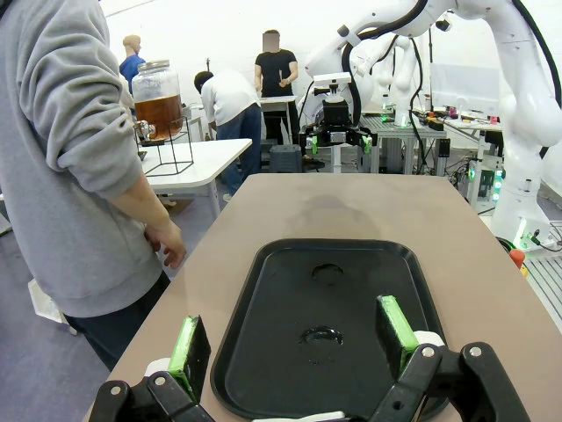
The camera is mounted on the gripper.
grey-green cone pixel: not in this picture
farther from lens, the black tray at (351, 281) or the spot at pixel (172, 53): the spot at pixel (172, 53)
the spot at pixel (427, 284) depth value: 42 centimetres
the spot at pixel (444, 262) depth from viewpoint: 49 centimetres
